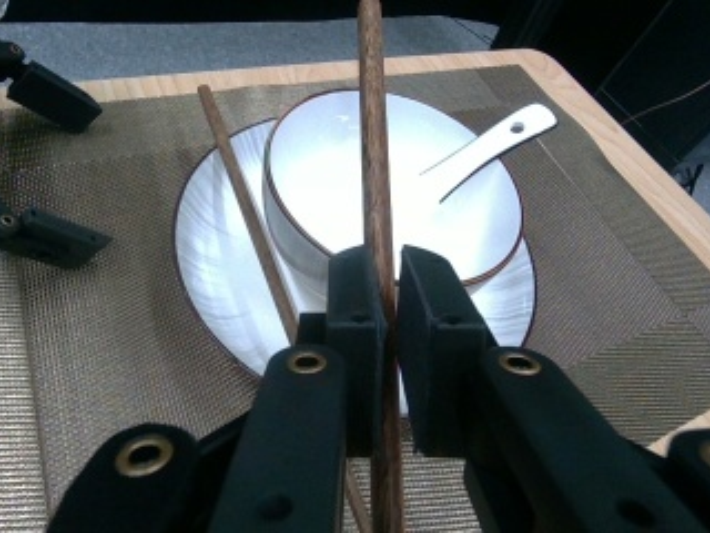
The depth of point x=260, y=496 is 49 mm.
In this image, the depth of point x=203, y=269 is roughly 221 mm.
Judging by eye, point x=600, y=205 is 347 mm from the camera.
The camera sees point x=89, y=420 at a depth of 192 mm.
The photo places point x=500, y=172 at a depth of 227 mm.
